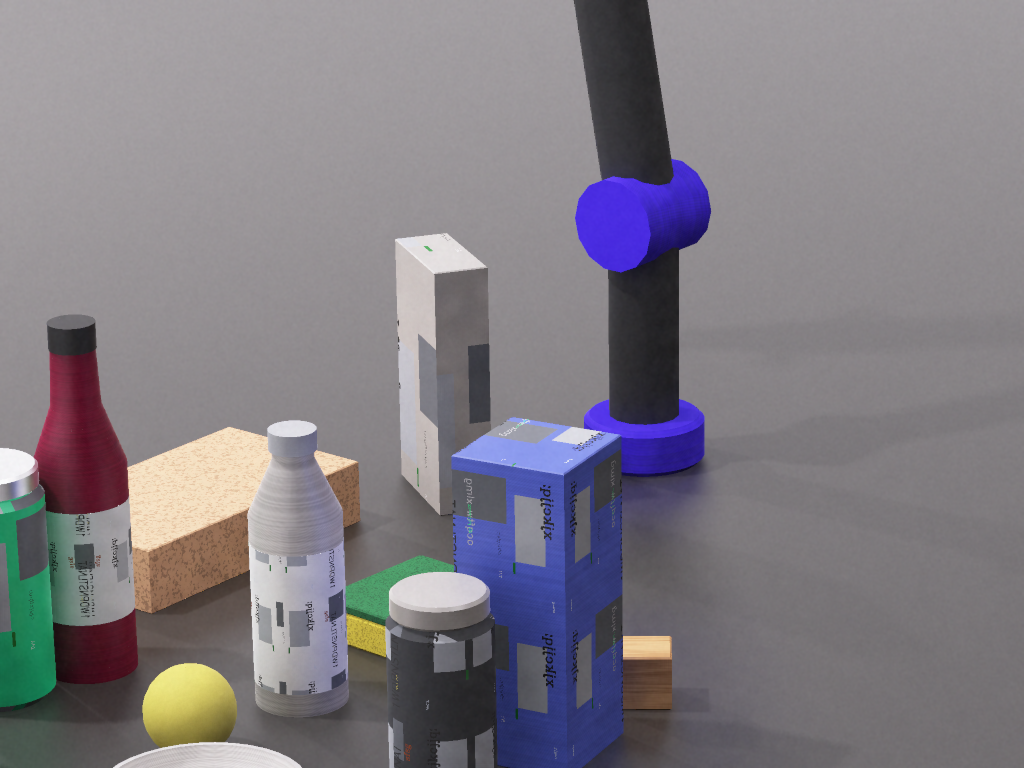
Width across the cube at pixel (647, 673), please.
A: 0.05 m
B: 0.03 m
B
Tell me which is bigger: the cube at pixel (647, 673) or the box at pixel (440, 359).
A: the cube
B: the box
B
Estimate how far from the lens the jar at pixel (441, 673) is.
A: 4.47 m
B: 2.04 m
B
